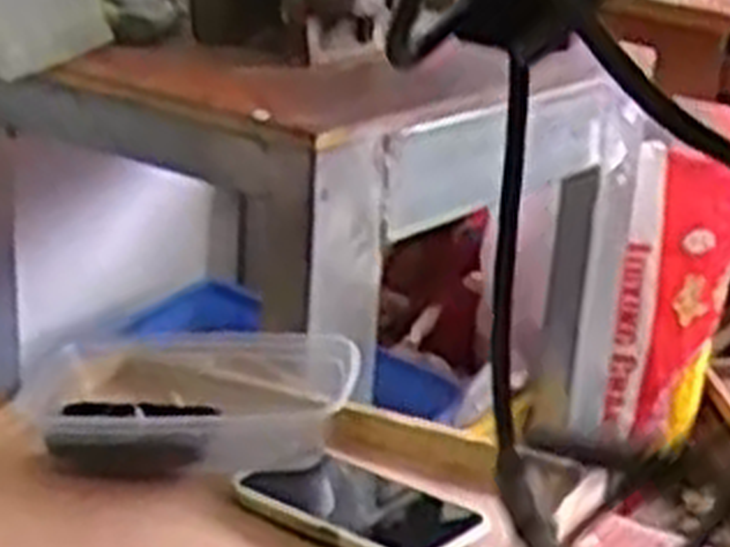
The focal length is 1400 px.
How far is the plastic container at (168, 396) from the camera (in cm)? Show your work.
Edges: (19, 409), (348, 403)
Physical size ~ 23.1 cm
Apparent size = sqrt((348 - 19)**2 + (409 - 403)**2) = 329 px
Distance from the camera = focal length * physical size / apparent size = 1400 * 23.1 / 329 = 98.3 cm
